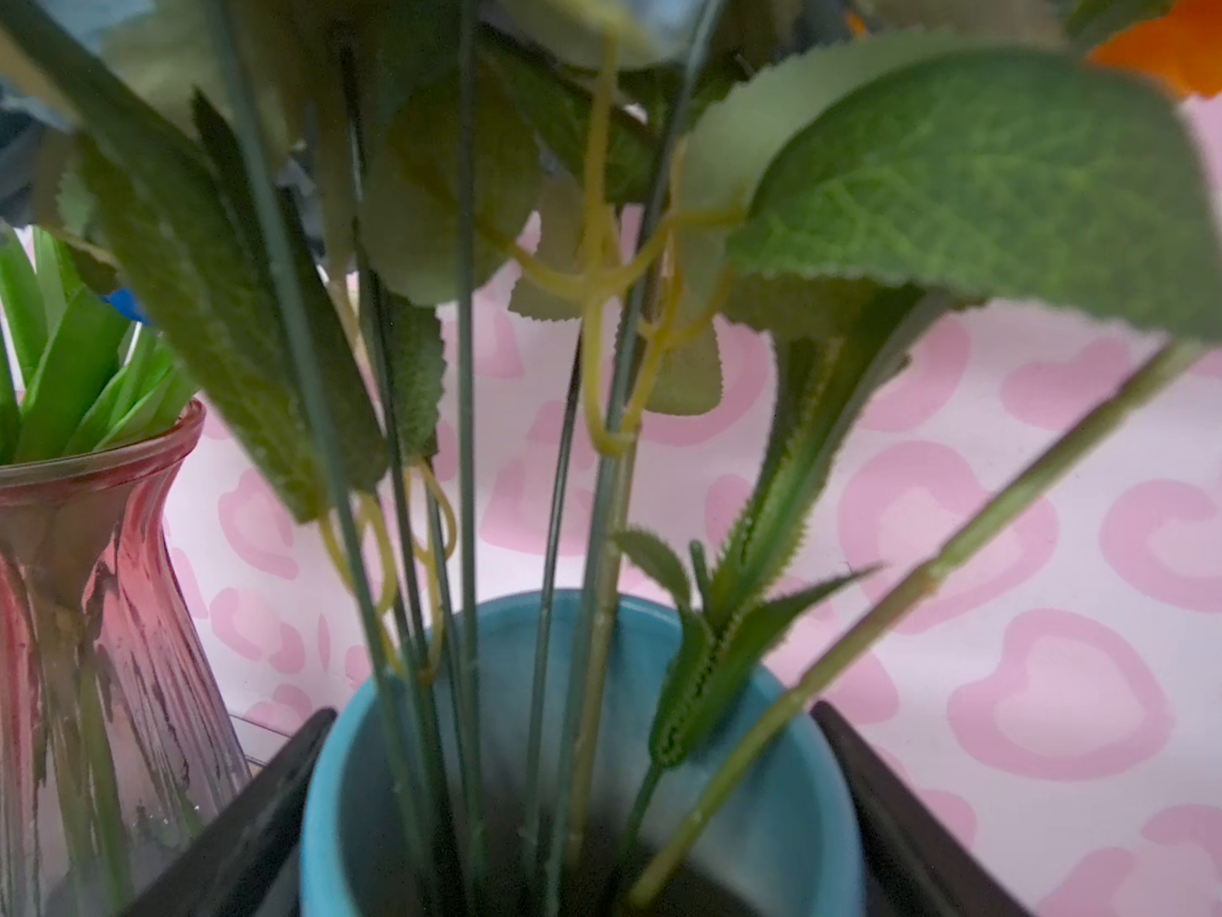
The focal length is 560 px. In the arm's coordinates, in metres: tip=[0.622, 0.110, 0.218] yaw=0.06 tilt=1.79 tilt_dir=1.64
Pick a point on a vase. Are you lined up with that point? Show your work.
Vase: at (98, 760)
Where the gripper would land if lowered vertically: (558, 740)
Gap right in the picture ≈ -0.166 m
Gap up in the picture ≈ 0.092 m (as if seen from straight overhead; perspective puts the point's pixel below the landing spot)
Picture right, in the arm's axes = (cos(yaw), sin(yaw)) = (cos(0.06), sin(0.06)) = (0.998, 0.060)
Picture up, in the arm's axes = (-sin(yaw), cos(yaw)) = (-0.060, 0.998)
Move = gap right × picture right + gap up × picture up = -0.166 × (0.998, 0.060) + 0.092 × (-0.060, 0.998) = (-0.171, 0.082) m
Goal = tip + move = (0.622, 0.110) + (-0.171, 0.082) = (0.451, 0.192) m
Distance to move = √((-0.171)² + 0.082²) = 0.190 m
Lined up (within 0.02 m)? 0.190 ≥ 0.02, so no
